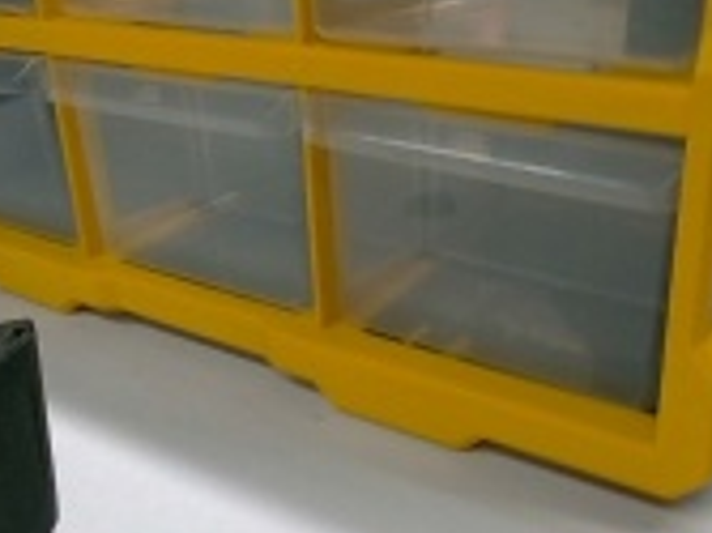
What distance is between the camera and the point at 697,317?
22.8cm

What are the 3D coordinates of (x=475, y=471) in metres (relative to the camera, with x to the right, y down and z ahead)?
(0.036, 0.062, 0.278)

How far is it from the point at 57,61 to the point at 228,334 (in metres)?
0.117

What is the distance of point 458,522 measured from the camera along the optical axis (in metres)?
0.257

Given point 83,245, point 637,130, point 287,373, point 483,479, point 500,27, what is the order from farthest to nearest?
point 83,245 > point 287,373 > point 483,479 > point 500,27 > point 637,130

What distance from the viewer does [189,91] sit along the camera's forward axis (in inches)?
12.06

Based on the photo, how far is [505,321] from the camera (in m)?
0.278

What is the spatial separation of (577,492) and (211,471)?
0.111 meters

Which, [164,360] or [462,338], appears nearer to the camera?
[462,338]

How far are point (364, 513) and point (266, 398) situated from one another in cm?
7.2

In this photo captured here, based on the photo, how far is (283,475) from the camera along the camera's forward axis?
282 mm

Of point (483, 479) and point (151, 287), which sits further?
point (151, 287)

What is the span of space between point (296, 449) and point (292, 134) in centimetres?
9.9

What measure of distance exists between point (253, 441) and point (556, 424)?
99mm

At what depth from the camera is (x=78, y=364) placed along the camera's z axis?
13.97 inches

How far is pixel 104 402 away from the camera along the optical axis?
0.328 m

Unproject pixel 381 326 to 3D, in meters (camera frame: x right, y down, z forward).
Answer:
(0.009, 0.020, 0.308)

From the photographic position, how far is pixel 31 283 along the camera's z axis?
399 millimetres

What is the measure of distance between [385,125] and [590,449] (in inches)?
4.25

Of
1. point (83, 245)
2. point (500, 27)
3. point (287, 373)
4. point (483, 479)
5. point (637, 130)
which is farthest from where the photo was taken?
point (83, 245)

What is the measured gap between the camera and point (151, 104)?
1.037 ft

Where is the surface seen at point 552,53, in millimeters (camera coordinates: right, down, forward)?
(50, -54, 235)
